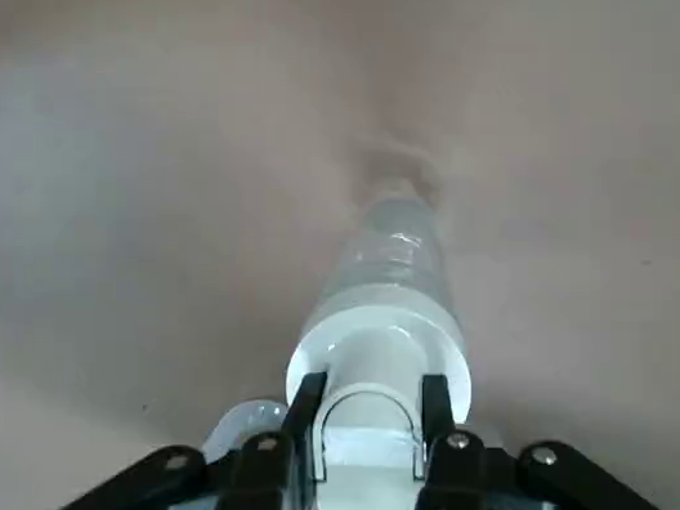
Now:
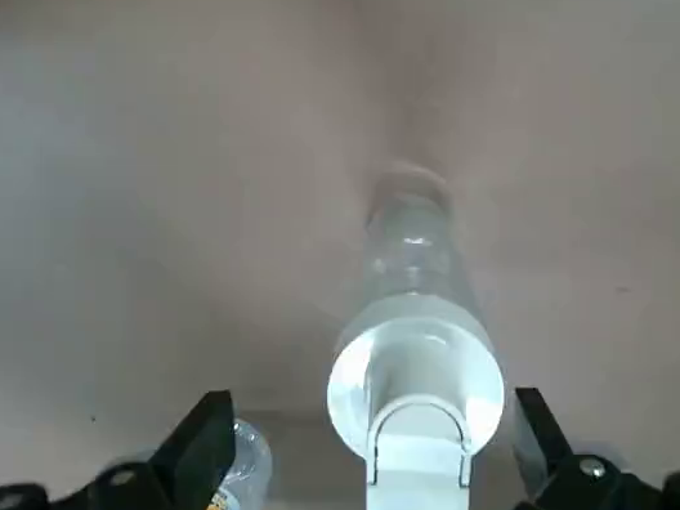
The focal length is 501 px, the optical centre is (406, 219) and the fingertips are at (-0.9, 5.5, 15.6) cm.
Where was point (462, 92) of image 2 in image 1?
[453, 75]
